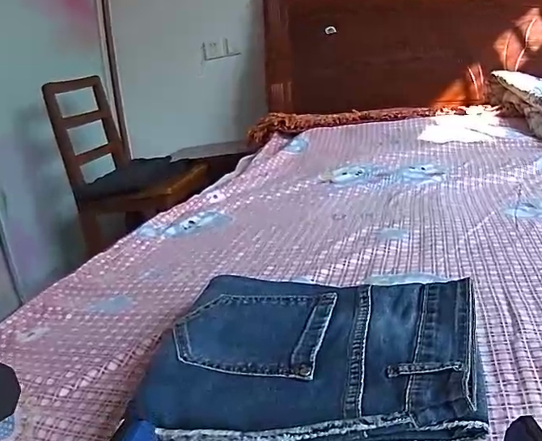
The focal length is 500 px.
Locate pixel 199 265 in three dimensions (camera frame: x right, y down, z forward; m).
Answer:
(-0.098, 0.061, 0.683)

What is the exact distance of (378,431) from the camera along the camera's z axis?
29.3 centimetres

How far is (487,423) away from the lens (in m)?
0.281

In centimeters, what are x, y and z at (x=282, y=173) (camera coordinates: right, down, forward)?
(2.7, -11.2, 119.9)

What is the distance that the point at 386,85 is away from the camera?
6.191ft

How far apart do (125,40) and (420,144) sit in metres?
1.582

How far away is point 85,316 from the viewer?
1.876 ft

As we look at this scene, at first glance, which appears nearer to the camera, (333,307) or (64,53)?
(333,307)

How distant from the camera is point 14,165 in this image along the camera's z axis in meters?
1.646

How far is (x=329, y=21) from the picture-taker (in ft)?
6.255

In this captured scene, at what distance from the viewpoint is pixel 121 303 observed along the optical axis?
0.595 meters

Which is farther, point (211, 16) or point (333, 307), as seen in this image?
point (211, 16)

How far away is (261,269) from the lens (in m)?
0.641

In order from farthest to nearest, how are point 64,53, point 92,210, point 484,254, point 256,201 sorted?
point 64,53 → point 92,210 → point 256,201 → point 484,254

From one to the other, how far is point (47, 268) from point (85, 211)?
0.369m

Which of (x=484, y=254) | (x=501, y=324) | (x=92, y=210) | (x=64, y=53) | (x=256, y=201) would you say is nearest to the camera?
(x=501, y=324)

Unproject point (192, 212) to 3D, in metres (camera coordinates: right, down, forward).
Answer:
(-0.157, -0.018, 0.993)

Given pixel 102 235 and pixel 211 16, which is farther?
pixel 211 16

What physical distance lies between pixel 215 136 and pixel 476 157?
1.358 metres

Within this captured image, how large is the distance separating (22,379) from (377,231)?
505mm

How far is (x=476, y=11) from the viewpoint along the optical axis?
175.2cm

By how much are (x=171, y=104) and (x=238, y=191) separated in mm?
1288

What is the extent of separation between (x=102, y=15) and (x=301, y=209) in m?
1.823
